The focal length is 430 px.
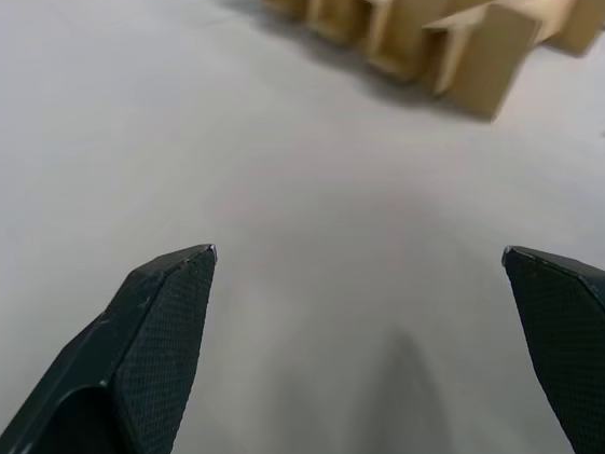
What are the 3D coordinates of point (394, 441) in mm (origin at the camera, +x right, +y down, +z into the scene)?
(21, 49, 96)

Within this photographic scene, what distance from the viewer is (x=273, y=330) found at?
111 mm

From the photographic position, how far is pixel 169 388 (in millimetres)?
73

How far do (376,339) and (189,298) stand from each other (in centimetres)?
5.3

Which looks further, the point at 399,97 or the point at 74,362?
the point at 399,97

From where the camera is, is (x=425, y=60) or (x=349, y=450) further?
(x=425, y=60)

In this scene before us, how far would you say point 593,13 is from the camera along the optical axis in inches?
10.42

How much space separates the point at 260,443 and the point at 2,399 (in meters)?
0.06

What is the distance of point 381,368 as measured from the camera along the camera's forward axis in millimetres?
108

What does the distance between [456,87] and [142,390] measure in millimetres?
193

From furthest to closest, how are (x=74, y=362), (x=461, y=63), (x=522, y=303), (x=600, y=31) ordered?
1. (x=600, y=31)
2. (x=461, y=63)
3. (x=522, y=303)
4. (x=74, y=362)

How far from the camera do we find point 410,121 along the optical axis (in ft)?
0.63

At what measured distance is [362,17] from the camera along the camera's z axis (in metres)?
0.22

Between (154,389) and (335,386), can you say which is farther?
(335,386)

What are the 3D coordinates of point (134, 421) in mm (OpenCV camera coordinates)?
(-24, 28, 62)

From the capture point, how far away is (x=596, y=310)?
6.6 cm

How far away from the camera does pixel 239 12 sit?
25.0 cm

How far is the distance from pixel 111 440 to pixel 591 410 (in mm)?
74

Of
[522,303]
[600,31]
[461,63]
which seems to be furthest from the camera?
[600,31]

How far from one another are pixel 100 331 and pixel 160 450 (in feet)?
0.07

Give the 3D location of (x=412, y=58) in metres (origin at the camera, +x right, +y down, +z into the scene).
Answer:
(0.053, -0.081, 0.203)

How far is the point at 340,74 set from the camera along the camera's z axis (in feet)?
0.70
